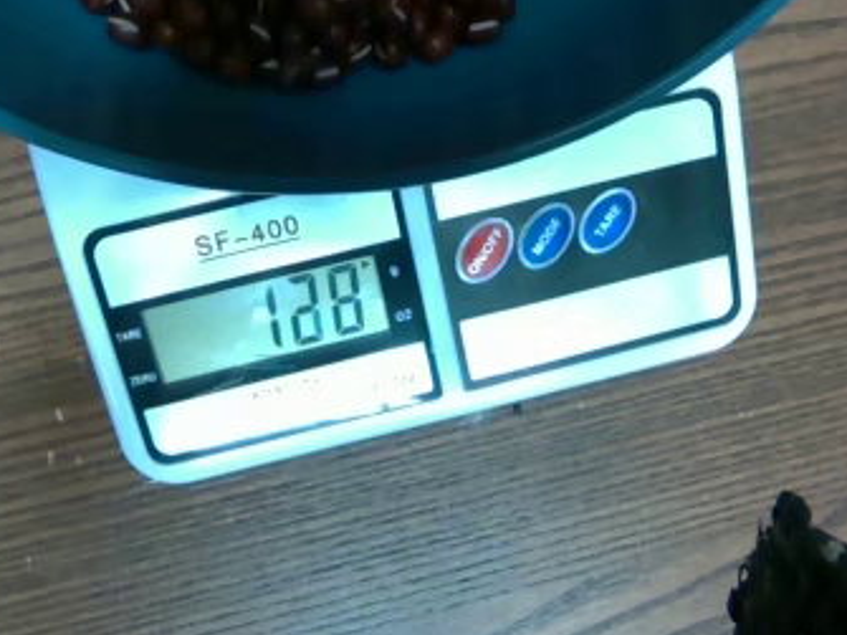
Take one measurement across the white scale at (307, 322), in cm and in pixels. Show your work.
Real span ≈ 15.2 cm
Edge pixels: (79, 320), (748, 230)
Apparent span = √((748 − 79)² + (320 − 230)²) = 675 px
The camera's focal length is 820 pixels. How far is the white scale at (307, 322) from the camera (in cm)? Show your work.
Depth = focal length × real span / apparent span = 820 × 15.2 / 675 = 18.5 cm
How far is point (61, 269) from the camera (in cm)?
19.5
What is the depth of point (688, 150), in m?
0.184
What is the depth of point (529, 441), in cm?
21.0
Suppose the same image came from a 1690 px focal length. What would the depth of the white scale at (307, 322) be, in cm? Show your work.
Depth = focal length × real span / apparent span = 1690 × 15.2 / 675 = 38.1 cm
